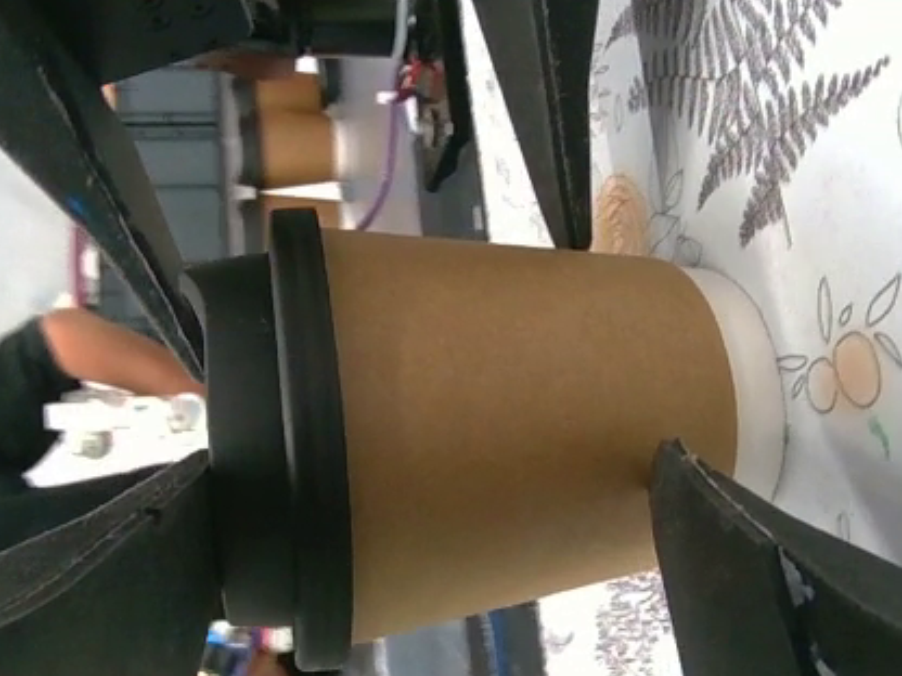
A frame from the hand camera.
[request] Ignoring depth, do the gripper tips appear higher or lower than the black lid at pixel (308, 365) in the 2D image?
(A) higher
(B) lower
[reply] B
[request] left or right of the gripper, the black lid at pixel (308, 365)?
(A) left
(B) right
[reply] A
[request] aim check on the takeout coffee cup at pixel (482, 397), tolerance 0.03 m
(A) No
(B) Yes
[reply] B
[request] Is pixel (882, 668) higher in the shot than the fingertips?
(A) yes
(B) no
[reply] B
